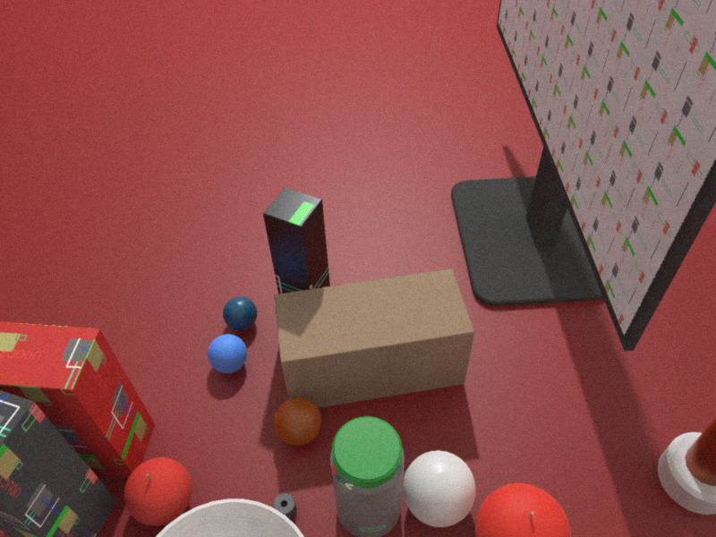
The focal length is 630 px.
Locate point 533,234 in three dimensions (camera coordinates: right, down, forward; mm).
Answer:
(226, -44, 812)

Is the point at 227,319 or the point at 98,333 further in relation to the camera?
the point at 227,319

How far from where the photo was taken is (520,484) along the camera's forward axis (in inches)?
22.01

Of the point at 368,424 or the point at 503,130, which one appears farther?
the point at 503,130

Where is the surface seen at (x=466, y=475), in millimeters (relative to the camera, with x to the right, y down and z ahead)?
(98, 186, 568)

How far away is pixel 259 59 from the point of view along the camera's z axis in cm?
113.2

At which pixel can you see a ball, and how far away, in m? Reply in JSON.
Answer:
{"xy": [439, 489], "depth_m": 0.554}

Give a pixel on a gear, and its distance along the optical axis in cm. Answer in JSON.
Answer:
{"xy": [285, 506], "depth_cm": 60.7}

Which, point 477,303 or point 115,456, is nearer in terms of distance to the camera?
point 115,456

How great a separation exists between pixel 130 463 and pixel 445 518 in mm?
306

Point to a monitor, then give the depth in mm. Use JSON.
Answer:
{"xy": [605, 157], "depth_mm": 556}

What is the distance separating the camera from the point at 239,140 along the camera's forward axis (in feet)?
3.220

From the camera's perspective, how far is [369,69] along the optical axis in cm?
110.3

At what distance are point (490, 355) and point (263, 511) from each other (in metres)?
0.300

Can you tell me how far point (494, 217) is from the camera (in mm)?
845

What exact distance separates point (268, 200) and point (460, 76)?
42.6cm

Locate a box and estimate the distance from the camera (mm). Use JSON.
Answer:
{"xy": [78, 392], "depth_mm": 509}

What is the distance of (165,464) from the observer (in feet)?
1.931

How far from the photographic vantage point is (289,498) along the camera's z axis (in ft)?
1.954

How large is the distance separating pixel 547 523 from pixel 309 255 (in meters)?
0.327

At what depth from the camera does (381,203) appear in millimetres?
883
